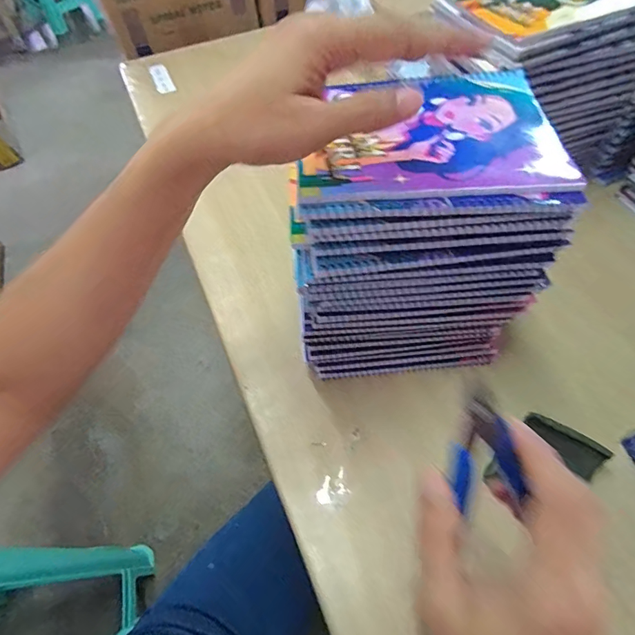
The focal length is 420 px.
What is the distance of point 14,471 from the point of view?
1.251m

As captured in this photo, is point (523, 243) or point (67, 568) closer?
point (523, 243)

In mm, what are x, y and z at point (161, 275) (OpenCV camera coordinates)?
(-603, -164, 1630)

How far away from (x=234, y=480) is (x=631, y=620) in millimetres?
1162

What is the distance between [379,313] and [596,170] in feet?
1.591

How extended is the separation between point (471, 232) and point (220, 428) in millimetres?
1236

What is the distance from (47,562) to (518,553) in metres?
0.944

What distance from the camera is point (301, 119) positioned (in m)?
0.194

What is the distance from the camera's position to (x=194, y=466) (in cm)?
131.1

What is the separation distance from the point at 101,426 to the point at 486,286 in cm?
139.9

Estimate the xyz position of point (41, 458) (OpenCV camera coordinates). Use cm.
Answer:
(-85.4, 43.6, 130.0)

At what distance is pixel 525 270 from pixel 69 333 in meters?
0.330

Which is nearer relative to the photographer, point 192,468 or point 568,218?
point 568,218

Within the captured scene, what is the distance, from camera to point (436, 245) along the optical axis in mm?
314

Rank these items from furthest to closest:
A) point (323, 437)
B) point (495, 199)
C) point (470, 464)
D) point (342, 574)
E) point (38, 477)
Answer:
point (38, 477), point (323, 437), point (342, 574), point (495, 199), point (470, 464)

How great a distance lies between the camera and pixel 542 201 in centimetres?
28.6

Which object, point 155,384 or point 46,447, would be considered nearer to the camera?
point 46,447

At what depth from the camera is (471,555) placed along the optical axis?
7.24 inches

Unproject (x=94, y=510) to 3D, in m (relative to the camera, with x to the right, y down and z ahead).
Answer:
(-0.651, 0.563, 1.228)

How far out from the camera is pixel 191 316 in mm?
1731

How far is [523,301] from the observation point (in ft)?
1.226

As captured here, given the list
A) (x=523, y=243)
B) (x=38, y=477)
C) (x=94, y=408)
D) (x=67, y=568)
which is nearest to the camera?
(x=523, y=243)

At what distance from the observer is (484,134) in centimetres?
32.2
